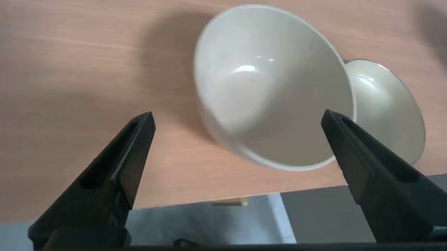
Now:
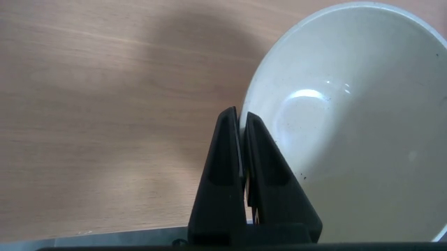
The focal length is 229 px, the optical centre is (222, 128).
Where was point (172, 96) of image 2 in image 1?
[162, 92]
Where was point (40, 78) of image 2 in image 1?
[49, 82]
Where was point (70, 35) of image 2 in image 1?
[71, 45]
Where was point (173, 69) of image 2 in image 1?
[162, 69]
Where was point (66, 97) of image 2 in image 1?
[71, 97]
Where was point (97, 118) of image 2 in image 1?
[98, 114]
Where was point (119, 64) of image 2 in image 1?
[115, 67]
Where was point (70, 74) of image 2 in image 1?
[73, 77]
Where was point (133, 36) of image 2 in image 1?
[126, 43]
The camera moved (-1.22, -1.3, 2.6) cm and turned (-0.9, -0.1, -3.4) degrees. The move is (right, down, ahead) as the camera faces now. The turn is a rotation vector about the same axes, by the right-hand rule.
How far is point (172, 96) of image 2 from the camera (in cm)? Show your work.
In image 1: (162, 92)
Lens distortion: small
With the camera's turn undone = (162, 92) rotated by (0.9, 0.1, 3.4) degrees = (165, 85)
Disparity in y = 85 - 96 = -11 px
Pixels from centre = 85 - 128 = -43 px
Depth = (focal length * move down - pixels from centre * move ahead) / disparity = (229 * (-1.3) - (-43) * 2.6) / (-11) = (-297.7 - (-111.8)) / (-11) = -185.9 / (-11) = 16.9 cm
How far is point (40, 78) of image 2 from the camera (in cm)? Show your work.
In image 1: (49, 82)
Lens distortion: small
With the camera's turn undone = (49, 82) rotated by (0.9, 0.1, 3.4) degrees = (52, 68)
Disparity in x = 52 - 40 = 12 px
Pixels from centre = 52 - 222 = -170 px
Depth = (focal length * move right - pixels from centre * move ahead) / disparity = (229 * (-1.22) - (-170) * 2.6) / 12 = (-279.38 - (-442)) / 12 = 162.62 / 12 = 13.6 cm
